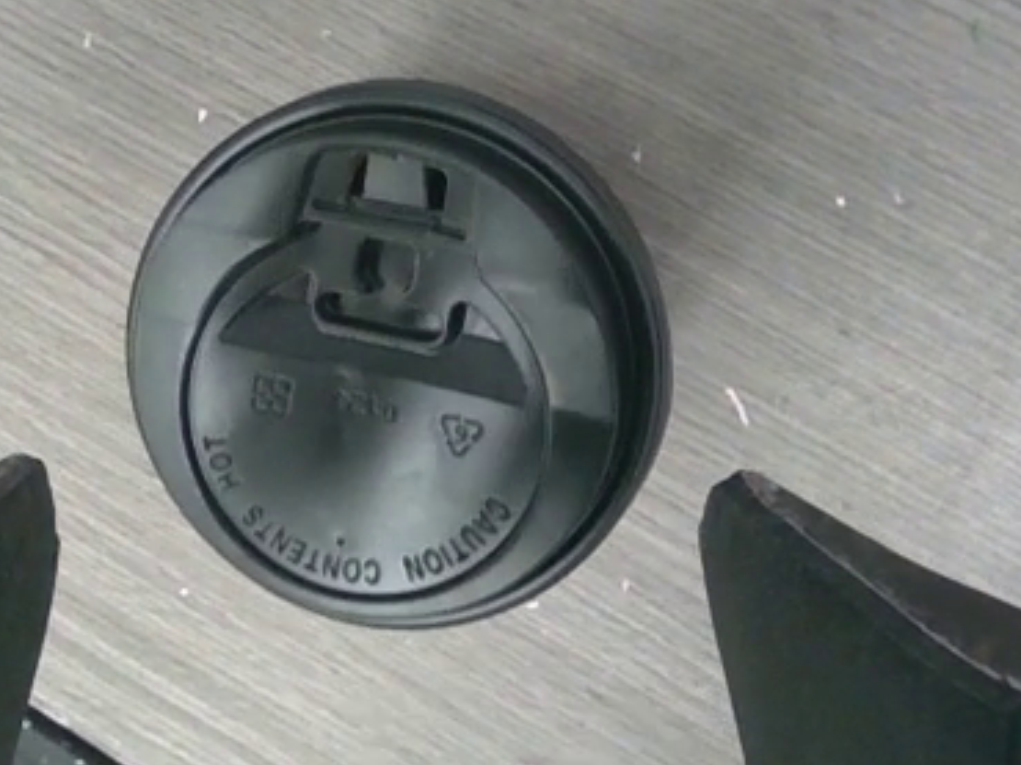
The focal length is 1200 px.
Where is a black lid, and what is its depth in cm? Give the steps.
Pixel: (401, 376)
Endpoints: (205, 161), (591, 548)
Apparent size = sqrt((591 - 205)**2 + (548 - 161)**2) = 547 px
Physical size ~ 8.5 cm
Depth = focal length * physical size / apparent size = 1200 * 8.5 / 547 = 18.6 cm
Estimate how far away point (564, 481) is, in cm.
18.0
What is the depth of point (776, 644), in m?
0.12
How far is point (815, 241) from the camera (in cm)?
26.3
